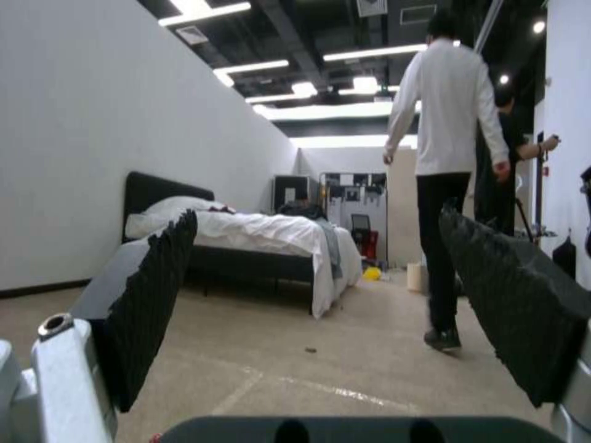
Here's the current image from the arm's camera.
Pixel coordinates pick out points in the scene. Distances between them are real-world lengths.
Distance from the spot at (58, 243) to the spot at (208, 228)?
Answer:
3.7ft
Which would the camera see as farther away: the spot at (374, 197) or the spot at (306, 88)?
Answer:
the spot at (306, 88)
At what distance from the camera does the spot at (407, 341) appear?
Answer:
6.0ft
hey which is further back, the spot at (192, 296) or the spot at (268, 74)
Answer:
the spot at (268, 74)
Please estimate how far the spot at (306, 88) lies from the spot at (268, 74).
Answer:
3.7ft
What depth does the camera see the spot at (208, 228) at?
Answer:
8.4ft
